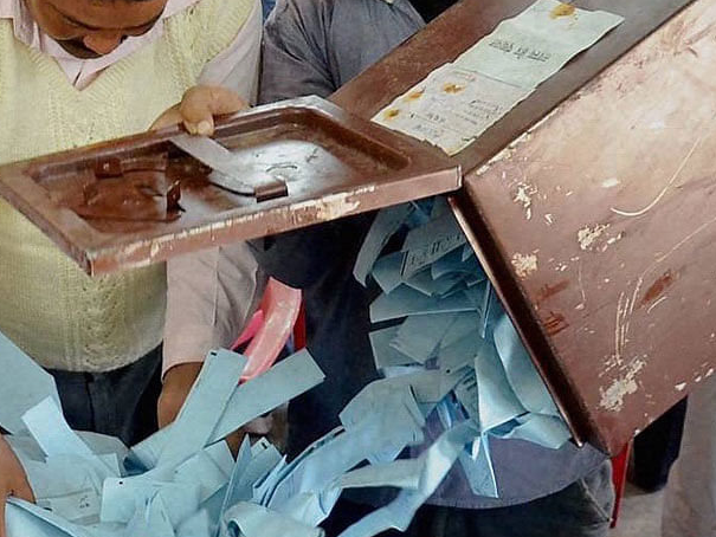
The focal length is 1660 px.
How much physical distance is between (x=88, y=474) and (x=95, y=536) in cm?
17

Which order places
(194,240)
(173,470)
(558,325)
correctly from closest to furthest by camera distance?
(194,240)
(558,325)
(173,470)

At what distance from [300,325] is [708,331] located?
1.72 m

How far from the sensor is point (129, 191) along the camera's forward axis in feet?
5.23

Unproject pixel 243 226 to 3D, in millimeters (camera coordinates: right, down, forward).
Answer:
(-102, -37, 1478)

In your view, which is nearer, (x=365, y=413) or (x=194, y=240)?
(x=194, y=240)

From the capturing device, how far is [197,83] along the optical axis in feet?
7.87

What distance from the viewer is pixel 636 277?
1795mm

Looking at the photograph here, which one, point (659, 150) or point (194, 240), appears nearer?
point (194, 240)

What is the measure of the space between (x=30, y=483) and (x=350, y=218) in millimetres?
541

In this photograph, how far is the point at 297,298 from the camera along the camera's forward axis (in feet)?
11.2

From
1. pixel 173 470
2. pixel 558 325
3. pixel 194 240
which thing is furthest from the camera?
pixel 173 470

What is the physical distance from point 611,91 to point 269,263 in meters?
0.69

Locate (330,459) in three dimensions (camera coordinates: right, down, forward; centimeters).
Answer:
(-3, 23, 200)

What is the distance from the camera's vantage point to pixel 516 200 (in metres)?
1.64

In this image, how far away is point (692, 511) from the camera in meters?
3.44

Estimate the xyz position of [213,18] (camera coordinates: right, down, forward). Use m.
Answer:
(-0.21, -0.37, 2.46)

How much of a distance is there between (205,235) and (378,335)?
0.62 metres

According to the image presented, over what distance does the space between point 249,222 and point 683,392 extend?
2.21ft

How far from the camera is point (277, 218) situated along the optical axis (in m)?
1.49

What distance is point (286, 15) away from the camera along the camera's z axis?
92.1 inches

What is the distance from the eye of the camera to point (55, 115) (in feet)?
7.91
